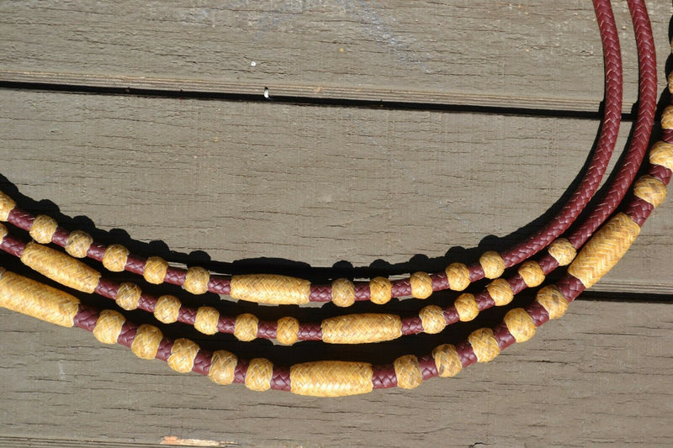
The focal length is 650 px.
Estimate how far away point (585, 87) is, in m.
0.44
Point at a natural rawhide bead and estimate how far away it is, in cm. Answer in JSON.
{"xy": [331, 378], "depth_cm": 40.4}
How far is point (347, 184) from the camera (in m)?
0.43
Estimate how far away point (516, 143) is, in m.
0.43
